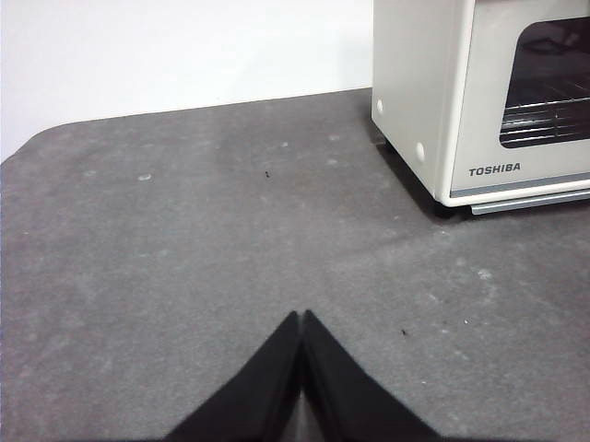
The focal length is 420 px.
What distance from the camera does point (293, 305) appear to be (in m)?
0.296

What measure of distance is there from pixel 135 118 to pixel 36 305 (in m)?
0.424

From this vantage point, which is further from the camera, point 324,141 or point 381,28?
point 324,141

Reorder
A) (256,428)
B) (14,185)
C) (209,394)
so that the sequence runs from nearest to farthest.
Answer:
(256,428) → (209,394) → (14,185)

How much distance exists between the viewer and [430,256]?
0.328 meters

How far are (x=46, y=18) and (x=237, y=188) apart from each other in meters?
0.408

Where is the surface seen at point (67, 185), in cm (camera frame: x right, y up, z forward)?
(-27.0, 4.1, 48.6)

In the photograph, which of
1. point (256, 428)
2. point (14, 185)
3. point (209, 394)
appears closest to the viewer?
point (256, 428)

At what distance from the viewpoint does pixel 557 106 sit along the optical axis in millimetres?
304

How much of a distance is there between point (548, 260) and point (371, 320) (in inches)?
5.81

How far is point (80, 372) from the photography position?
26.3 cm

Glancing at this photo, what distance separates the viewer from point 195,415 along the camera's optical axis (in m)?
0.074

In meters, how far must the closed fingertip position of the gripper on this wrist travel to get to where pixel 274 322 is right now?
0.167

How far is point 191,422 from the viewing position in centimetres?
7.2

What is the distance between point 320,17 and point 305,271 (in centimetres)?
47.2

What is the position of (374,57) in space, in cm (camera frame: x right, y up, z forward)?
(7.9, 17.8, 45.7)

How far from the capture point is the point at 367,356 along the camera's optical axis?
255 mm

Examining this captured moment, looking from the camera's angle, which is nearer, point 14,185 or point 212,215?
point 212,215

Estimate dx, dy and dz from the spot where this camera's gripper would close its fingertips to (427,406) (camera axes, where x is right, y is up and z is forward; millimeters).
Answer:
(66, -70, 102)

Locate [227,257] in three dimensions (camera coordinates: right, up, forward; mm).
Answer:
(-62, -30, 349)

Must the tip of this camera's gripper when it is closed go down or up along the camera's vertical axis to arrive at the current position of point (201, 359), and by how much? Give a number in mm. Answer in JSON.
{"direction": "down", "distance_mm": 57}

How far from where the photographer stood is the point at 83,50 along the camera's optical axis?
0.618 metres

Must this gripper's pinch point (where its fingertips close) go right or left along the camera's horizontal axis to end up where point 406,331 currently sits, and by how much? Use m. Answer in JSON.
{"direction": "right", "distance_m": 0.066}

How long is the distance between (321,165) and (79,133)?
39.7 cm

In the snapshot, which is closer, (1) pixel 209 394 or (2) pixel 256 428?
(2) pixel 256 428

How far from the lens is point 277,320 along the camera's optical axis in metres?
0.286

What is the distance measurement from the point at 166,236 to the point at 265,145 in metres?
0.209
